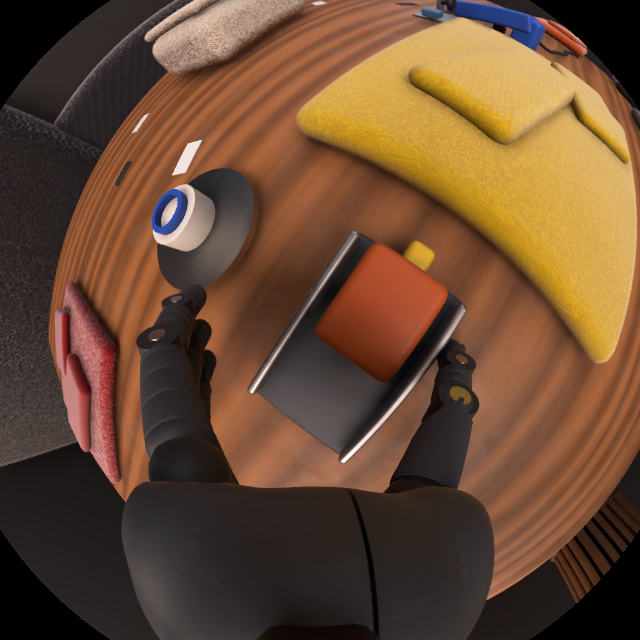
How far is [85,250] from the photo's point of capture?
27.3 centimetres

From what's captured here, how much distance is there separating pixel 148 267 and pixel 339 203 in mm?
218

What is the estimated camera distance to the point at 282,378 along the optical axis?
0.159m

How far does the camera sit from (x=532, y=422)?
0.119 m

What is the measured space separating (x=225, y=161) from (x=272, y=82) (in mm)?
140

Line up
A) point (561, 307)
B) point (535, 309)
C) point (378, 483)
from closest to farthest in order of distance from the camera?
point (561, 307), point (535, 309), point (378, 483)

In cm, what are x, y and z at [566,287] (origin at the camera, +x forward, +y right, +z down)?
(8.8, 16.2, -2.1)

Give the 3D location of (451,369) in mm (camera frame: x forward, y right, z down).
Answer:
(102, 66, 25)

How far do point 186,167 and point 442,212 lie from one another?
0.882 feet

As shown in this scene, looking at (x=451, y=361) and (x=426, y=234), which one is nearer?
(x=451, y=361)

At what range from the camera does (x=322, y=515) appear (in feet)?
0.083

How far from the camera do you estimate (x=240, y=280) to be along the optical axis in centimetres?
17.6

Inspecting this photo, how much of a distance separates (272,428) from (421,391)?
119mm

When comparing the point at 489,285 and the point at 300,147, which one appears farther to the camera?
the point at 300,147

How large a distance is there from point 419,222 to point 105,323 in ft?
1.340

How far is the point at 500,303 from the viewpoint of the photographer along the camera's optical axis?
0.130 m

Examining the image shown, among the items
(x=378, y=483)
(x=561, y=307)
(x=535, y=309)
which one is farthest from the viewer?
(x=378, y=483)

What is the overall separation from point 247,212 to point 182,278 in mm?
82

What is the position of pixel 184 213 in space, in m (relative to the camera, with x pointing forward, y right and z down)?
(0.137, -0.100, -0.079)

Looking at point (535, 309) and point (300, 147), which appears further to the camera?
point (300, 147)

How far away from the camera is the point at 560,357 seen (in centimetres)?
11.3

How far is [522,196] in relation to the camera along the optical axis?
0.092m

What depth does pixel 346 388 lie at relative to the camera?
0.149 metres
